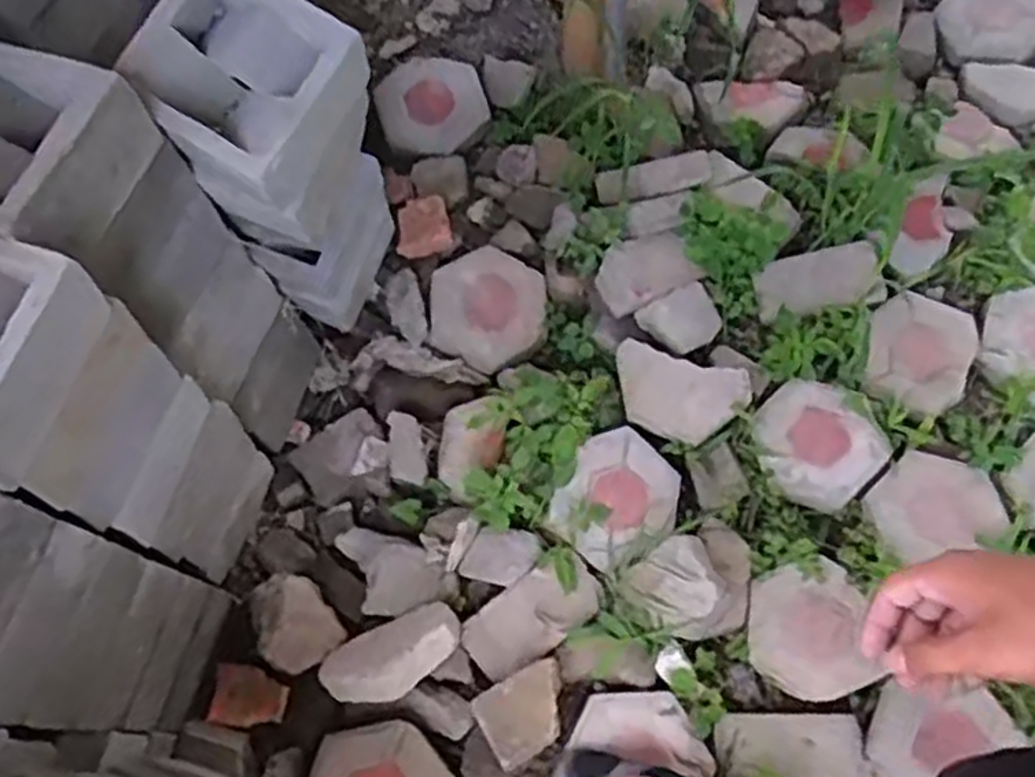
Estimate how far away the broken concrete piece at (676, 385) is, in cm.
144.2
